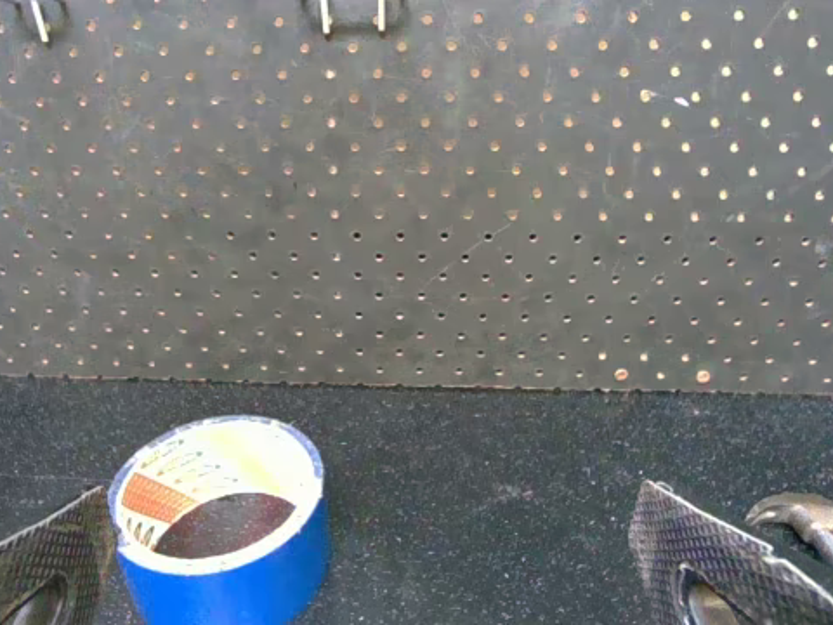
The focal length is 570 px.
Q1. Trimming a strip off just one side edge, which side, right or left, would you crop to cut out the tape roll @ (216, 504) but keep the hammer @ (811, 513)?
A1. left

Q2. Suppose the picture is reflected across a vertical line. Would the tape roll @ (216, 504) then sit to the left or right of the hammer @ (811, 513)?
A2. right

